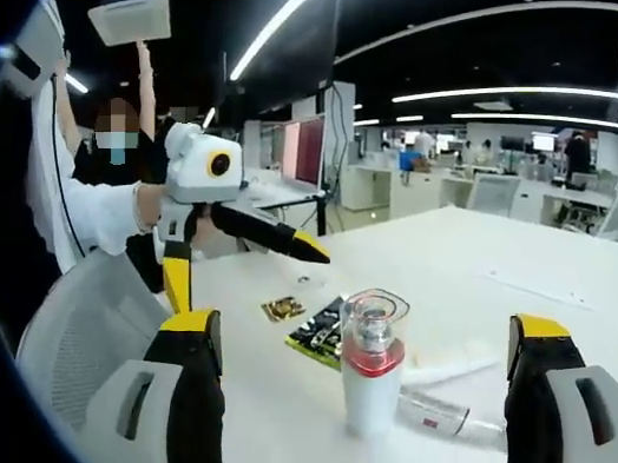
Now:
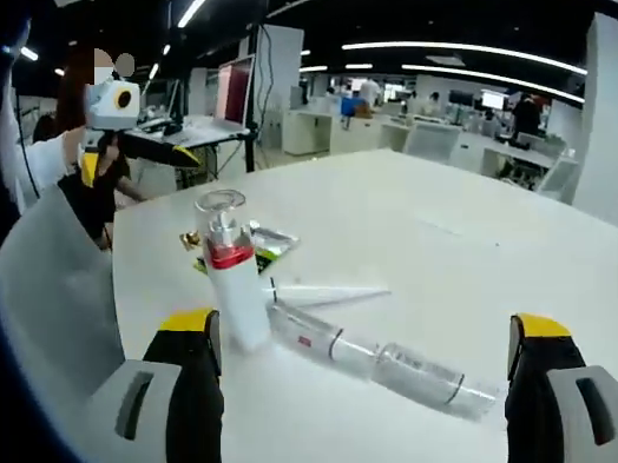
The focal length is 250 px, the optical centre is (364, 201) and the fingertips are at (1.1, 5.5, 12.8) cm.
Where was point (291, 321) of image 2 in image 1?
[417, 406]
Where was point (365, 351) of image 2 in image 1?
[494, 428]
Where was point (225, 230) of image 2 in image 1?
[379, 339]
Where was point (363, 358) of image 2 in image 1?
[493, 434]
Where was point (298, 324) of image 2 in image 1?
[426, 409]
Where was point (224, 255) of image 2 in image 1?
[375, 364]
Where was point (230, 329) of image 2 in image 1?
[351, 419]
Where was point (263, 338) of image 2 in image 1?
[384, 424]
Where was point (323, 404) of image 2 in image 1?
out of view
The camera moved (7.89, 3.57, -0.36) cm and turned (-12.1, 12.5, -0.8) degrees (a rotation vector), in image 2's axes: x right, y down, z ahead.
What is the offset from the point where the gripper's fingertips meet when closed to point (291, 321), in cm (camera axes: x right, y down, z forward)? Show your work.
Match in image 1: (417, 406)
Lens distortion: too large to triangulate
Estimated depth ≈ 22.7 cm
Right of the camera ≈ -7.4 cm
Down from the camera ≈ 12.2 cm
Offset = (right, down, depth) − fingertips = (-7.4, 12.2, 22.7) − (1.1, 5.5, 12.8) = (-8.5, 6.7, 9.9) cm
Between the fingers? no
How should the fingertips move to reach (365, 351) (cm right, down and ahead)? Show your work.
Match in image 1: (494, 428)
Lens distortion: too large to triangulate
Estimated depth ≈ 20.4 cm
Right of the camera ≈ 0.1 cm
Down from the camera ≈ 14.1 cm
Offset = (right, down, depth) − fingertips = (0.1, 14.1, 20.4) − (1.1, 5.5, 12.8) = (-1.0, 8.6, 7.6) cm
Between the fingers? no
